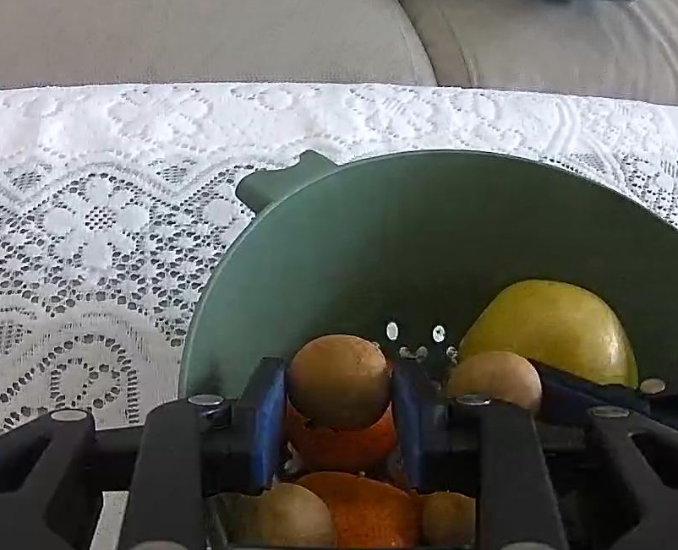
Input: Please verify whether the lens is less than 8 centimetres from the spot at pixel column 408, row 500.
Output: Nope
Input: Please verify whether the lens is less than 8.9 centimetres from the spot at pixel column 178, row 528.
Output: Yep
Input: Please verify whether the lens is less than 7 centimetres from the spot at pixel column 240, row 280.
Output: Nope
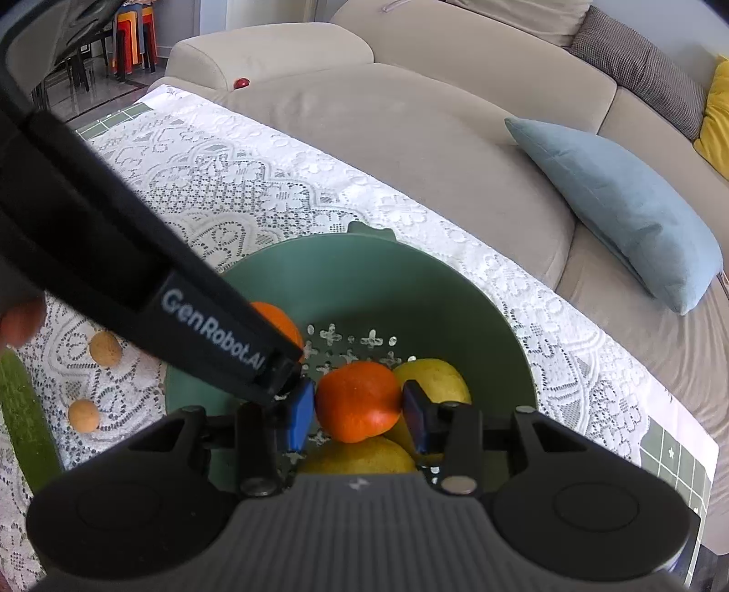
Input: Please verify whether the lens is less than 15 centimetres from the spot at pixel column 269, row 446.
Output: Yep
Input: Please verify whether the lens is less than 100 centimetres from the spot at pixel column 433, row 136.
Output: Yep
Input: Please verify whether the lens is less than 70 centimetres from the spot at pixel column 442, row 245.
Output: Yep
